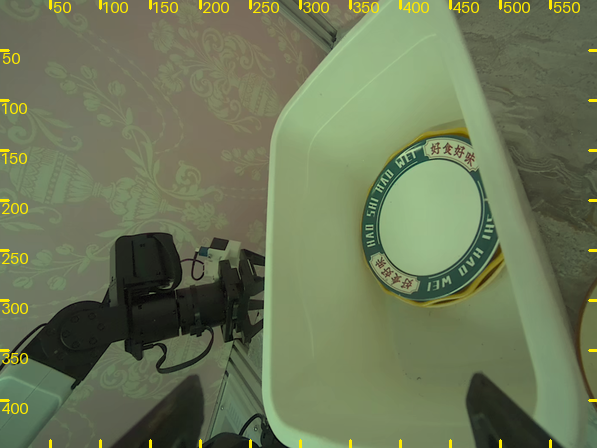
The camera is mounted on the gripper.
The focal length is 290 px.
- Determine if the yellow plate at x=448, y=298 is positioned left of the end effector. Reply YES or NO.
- NO
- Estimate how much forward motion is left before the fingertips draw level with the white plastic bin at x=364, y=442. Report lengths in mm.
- about 39 millimetres
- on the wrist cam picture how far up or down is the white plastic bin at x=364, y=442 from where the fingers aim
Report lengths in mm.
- down by 101 millimetres
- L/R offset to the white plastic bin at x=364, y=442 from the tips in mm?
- right by 20 millimetres
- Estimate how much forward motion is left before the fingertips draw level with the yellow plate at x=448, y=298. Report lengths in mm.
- about 168 millimetres
